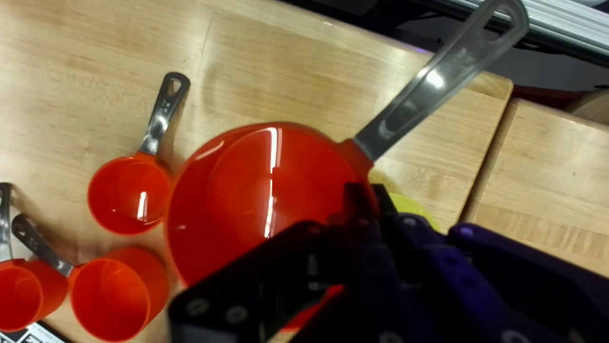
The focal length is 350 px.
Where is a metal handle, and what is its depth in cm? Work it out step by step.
Location: (468, 53)
Edge pixels: (429, 61), (456, 92)
Size in pixels = √((456 - 429)² + (92 - 61)²) = 41 px
Actual size ≈ 1.8 cm
Depth = focal length × actual size / size in pixels = 350 × 1.8 / 41 = 15.4 cm
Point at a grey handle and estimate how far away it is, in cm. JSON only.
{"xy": [26, 232], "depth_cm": 30.2}
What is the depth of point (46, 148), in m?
0.30
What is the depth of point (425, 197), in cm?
33.3
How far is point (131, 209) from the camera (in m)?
0.29
